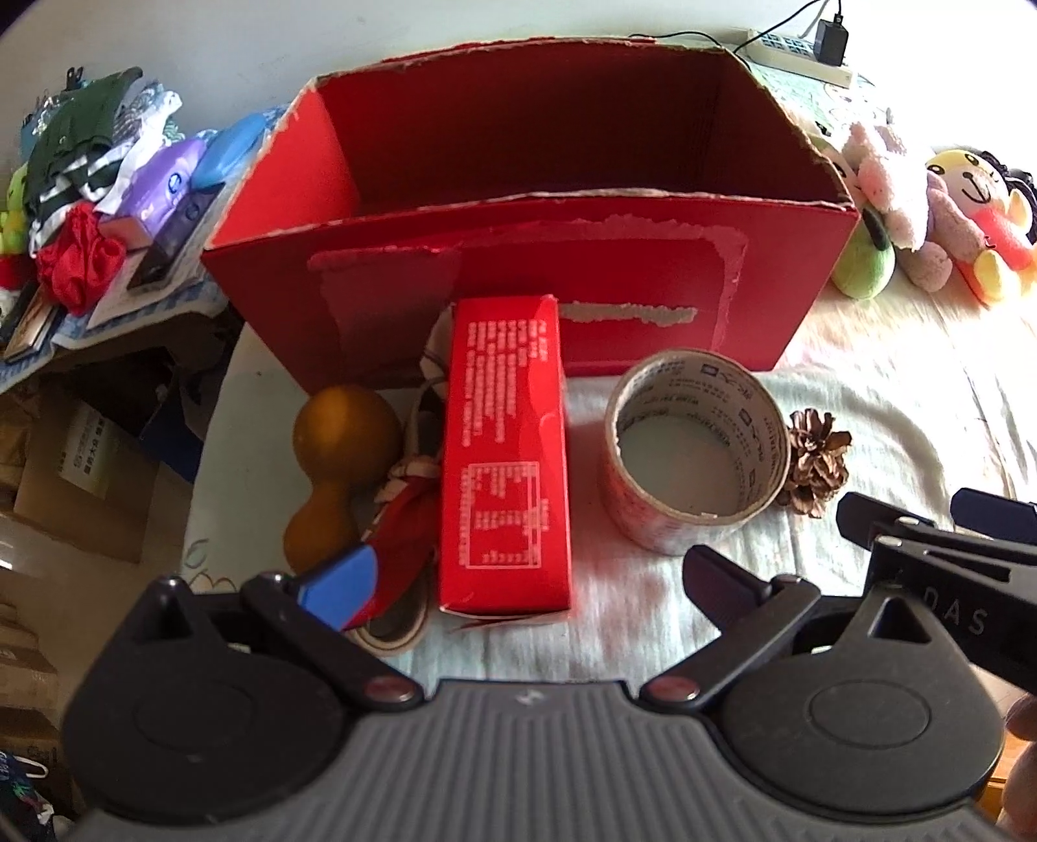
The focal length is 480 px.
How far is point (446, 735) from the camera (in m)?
0.050
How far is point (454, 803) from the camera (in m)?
0.040
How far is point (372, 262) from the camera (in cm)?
18.1
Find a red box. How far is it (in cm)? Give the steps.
Location: (505, 556)
Edges: (443, 458), (565, 458)
Size in pixels = 565 - 443 = 122 px
Actual size ≈ 4.4 cm
Depth = focal length · actual size / size in pixels = 480 · 4.4 / 122 = 17.3 cm
